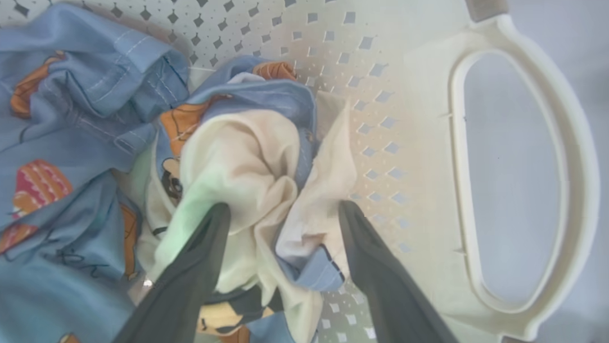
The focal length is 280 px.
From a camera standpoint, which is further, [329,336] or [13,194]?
[329,336]

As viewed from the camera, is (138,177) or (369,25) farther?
(138,177)

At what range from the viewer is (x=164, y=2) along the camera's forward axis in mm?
116

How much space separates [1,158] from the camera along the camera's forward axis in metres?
0.082

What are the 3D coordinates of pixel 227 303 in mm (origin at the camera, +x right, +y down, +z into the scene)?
(-29, 50, 105)

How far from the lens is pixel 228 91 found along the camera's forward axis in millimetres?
110

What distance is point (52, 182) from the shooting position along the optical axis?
9.1cm

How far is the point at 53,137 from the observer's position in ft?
0.327

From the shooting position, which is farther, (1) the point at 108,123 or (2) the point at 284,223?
(1) the point at 108,123

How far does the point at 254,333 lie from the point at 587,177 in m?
0.155

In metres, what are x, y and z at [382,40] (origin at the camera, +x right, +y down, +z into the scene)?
(0.034, -0.056, 0.118)

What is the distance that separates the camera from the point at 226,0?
12.1 cm

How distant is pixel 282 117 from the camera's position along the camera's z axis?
100mm

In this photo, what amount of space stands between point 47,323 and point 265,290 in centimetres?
7.6

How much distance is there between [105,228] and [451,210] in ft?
0.482

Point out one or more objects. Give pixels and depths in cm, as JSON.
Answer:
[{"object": "cream garment", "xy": [248, 150], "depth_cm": 9.3}, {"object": "blue garment", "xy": [44, 133], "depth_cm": 9.9}, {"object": "basket handle", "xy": [580, 162], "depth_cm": 8.6}]

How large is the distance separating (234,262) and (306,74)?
0.109 meters

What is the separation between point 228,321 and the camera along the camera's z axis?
0.108m
